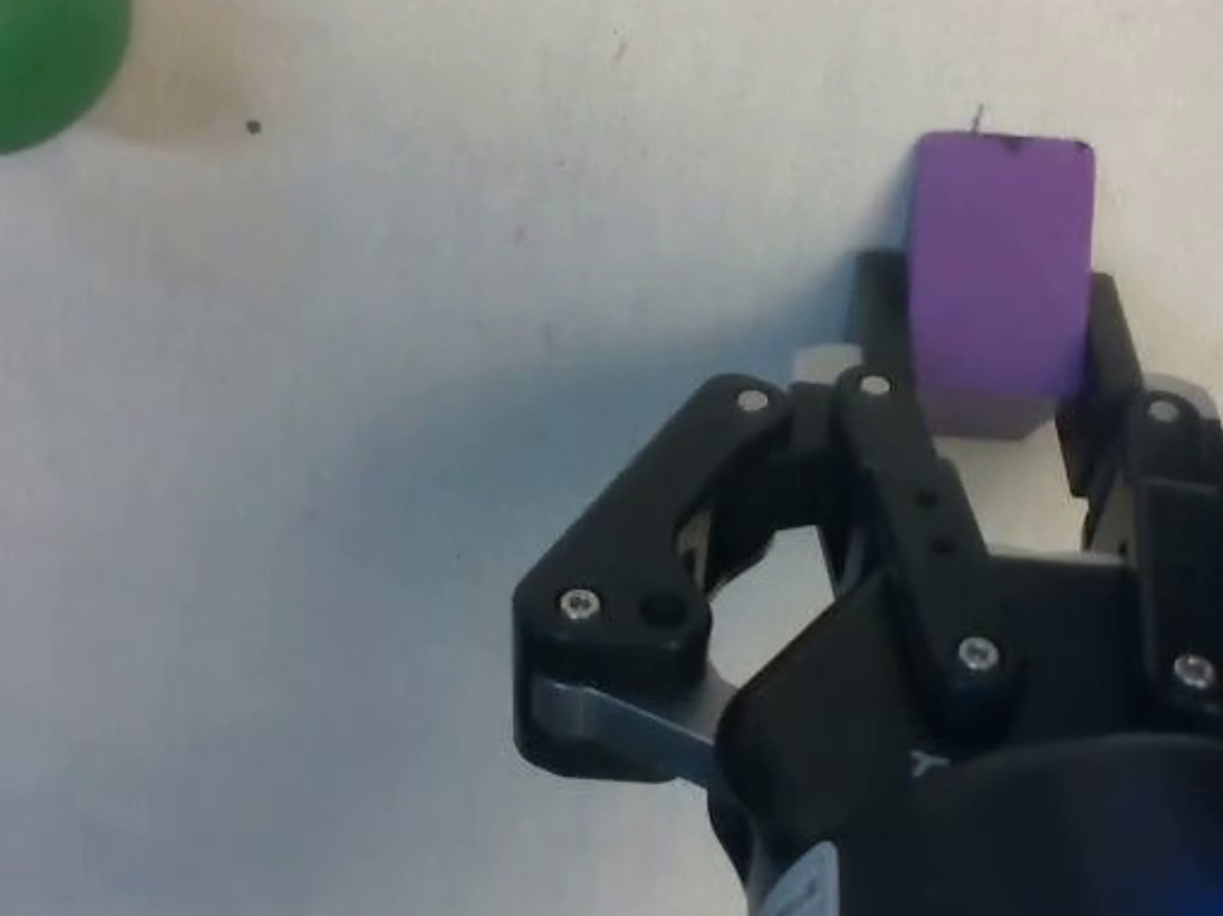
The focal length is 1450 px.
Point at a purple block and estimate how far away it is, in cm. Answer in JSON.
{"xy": [998, 250], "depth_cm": 23.3}
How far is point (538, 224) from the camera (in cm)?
24.0
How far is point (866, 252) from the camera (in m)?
0.245
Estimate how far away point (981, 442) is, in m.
0.272
